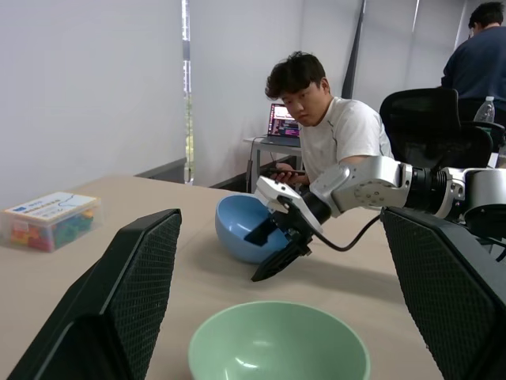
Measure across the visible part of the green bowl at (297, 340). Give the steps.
Physical size ≈ 13.9 cm
Opposite edges: (191, 340), (360, 340)
Size in pixels = 360 - 191 = 169 px
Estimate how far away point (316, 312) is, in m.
0.283
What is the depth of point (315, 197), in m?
0.418
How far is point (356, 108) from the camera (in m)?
0.967
